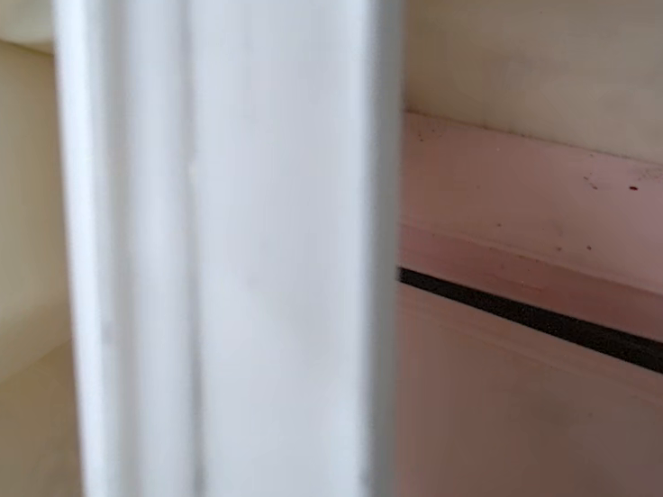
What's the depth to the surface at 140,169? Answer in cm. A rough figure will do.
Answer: 5 cm
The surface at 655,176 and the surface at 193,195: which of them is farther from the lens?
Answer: the surface at 655,176
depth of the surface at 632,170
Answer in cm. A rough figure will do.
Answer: 24 cm
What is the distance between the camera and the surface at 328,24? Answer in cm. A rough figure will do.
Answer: 5 cm
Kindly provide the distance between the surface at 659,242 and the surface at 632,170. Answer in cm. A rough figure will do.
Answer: 3 cm
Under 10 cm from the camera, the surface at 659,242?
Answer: no
